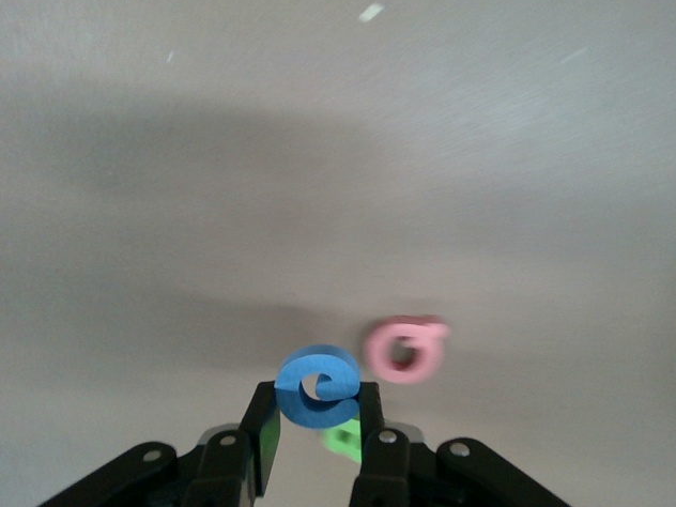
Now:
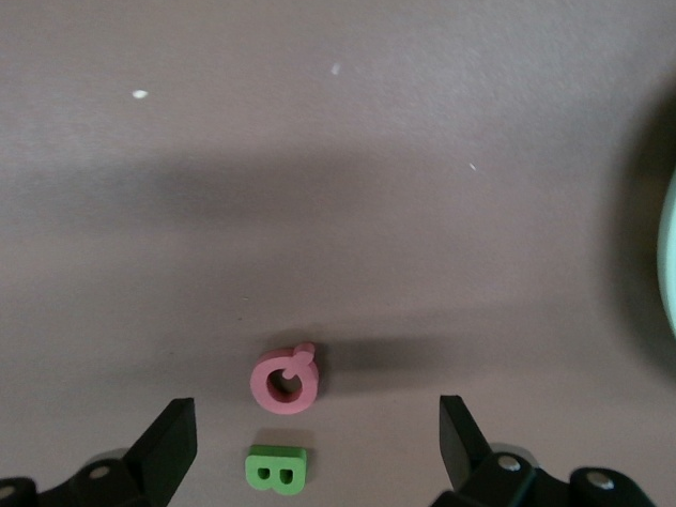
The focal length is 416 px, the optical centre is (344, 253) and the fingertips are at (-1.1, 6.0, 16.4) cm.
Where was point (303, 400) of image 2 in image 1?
[423, 373]
